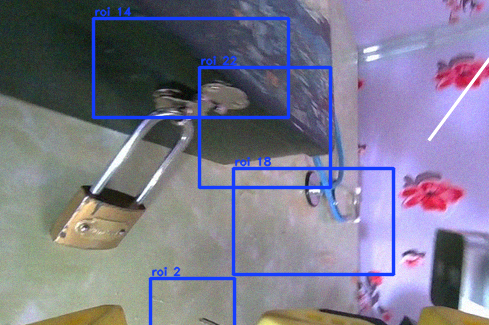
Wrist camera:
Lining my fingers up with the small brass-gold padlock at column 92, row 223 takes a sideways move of 7.3 centimeters to the left.
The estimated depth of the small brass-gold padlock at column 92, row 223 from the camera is 13.6 centimeters.
